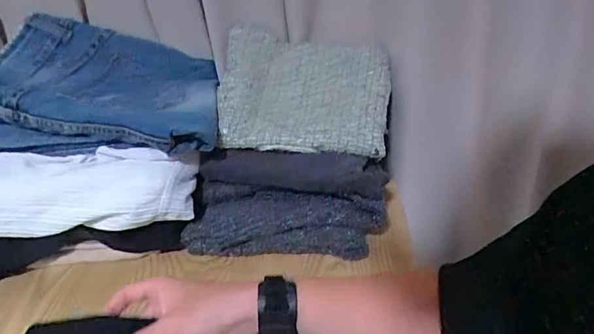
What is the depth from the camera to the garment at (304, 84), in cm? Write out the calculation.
Edge pixels: (217, 92), (391, 92)
Physical span parallel to the image plane ≈ 24.0 cm
Span in pixels = 391 - 217 = 174 px
Focal length ≈ 460 px
Depth = focal length * physical span / span in pixels = 460 * 24.0 / 174 = 63.4 cm
